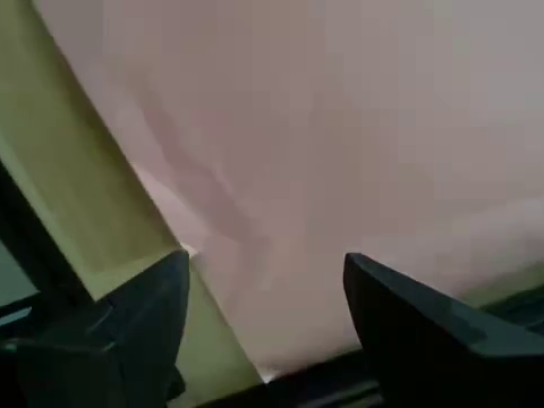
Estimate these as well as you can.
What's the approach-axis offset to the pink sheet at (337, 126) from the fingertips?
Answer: Counting only the direction the gripper points, the pink sheet at (337, 126) is ahead of the jaw tips by 5.9 cm.
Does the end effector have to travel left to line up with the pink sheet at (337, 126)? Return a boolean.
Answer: False
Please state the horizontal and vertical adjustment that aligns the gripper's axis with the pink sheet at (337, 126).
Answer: The in-plane displacement from the gripper axis to the pink sheet at (337, 126) amounts to 3.1 cm to the right and 3.3 cm up.
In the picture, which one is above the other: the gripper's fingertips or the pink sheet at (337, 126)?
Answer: The pink sheet at (337, 126) appears above the gripper's fingertips in the picture.
